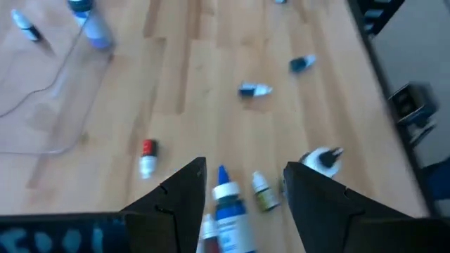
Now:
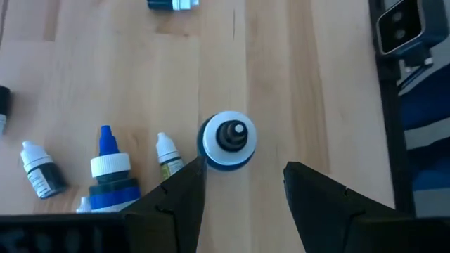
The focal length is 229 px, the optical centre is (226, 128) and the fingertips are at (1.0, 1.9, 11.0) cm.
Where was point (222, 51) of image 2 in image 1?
[287, 120]
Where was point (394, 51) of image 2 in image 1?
[406, 118]
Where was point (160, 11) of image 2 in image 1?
[245, 96]
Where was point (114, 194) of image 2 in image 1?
[228, 210]
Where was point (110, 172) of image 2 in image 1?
[228, 195]
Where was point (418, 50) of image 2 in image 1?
[420, 118]
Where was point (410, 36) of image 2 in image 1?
[414, 110]
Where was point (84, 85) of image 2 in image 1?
[202, 140]
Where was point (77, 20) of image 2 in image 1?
[196, 101]
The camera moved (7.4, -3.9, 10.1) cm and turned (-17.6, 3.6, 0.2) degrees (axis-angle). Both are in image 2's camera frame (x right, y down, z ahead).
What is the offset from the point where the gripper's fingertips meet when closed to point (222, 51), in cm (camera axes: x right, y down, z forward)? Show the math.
Match in image 1: (287, 120)
Lens distortion: small
Without the rotation = (287, 120) rotated by (17.6, -3.6, -0.2) degrees = (275, 47)
Disparity in x = 275 - 222 = 53 px
Pixels from centre = 275 - 226 = 49 px
Depth = (focal length · move right - pixels from centre · move ahead) / disparity = (229 · 7.4 - 49 · 10.1) / 53 = (1694.6 - 494.9) / 53 = 1199.7 / 53 = 22.6 cm
Right of the camera = (x - centre x) · depth / focal length = (222 - 226) · 22.6 / 229 = -0.4 cm
Down from the camera = (y - centre y) · depth / focal length = (51 - 128) · 22.6 / 229 = -7.6 cm
From the fingertips = (right, down, depth) - fingertips = (-0.4, -7.6, 22.6) - (1.0, 1.9, 11.0) = (-1.4, -9.5, 11.6) cm
If I closed now, would that point be between the fingertips? no
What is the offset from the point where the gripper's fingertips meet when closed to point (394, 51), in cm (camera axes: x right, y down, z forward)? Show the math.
Match in image 1: (406, 118)
Lens distortion: small
Without the rotation = (406, 118) rotated by (17.6, -3.6, -0.2) degrees = (394, 46)
Disparity in y = 46 - 51 = -5 px, too small to triangulate
Depth ≈ 22.0 cm
Right of the camera ≈ 16.3 cm
Down from the camera ≈ -7.5 cm
From the fingertips = (right, down, depth) - fingertips = (16.3, -7.5, 22.0) - (1.0, 1.9, 11.0) = (15.3, -9.4, 11.0) cm
If I closed now, would that point be between the fingertips? no
